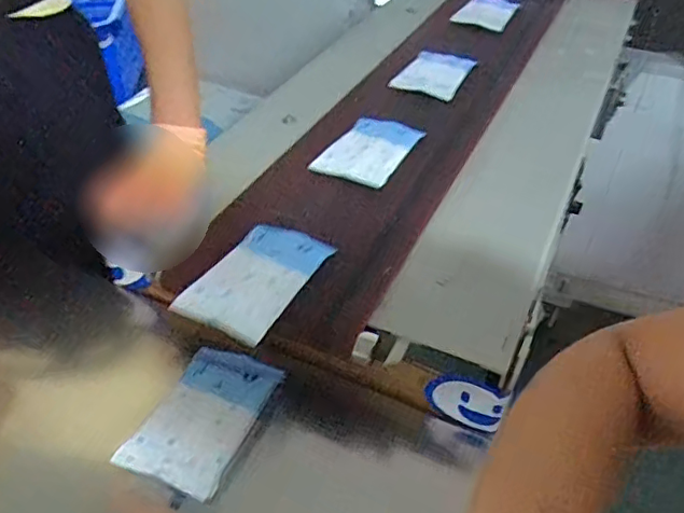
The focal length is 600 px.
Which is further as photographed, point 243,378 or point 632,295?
point 632,295

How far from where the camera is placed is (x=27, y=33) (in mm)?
619

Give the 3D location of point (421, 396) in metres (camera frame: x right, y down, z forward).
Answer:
(0.074, 0.129, 0.551)

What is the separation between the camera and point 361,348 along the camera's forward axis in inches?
20.07

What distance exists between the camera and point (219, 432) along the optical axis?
0.506 meters

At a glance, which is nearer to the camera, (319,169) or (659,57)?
(319,169)

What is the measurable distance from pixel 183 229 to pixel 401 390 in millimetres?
277

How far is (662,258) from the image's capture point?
155.2cm

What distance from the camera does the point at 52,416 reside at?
0.805m

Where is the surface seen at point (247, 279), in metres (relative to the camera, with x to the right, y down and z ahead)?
(-0.083, 0.020, 0.529)

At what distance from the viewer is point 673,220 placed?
4.778ft

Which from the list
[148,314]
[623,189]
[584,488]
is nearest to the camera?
[584,488]

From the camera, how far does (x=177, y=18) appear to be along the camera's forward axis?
61.7cm

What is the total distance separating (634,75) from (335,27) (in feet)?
2.264

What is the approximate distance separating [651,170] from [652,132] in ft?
0.381

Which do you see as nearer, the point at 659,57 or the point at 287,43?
the point at 659,57

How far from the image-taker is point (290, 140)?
49.07 inches

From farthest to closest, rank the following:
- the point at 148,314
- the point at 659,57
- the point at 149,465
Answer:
the point at 659,57
the point at 148,314
the point at 149,465

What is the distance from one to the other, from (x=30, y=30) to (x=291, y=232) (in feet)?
1.095

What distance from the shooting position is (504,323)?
23.66 inches

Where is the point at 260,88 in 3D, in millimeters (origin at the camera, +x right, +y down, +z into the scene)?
(-218, -447, 1616)

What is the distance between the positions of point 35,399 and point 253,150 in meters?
0.658

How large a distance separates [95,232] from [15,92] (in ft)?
0.513
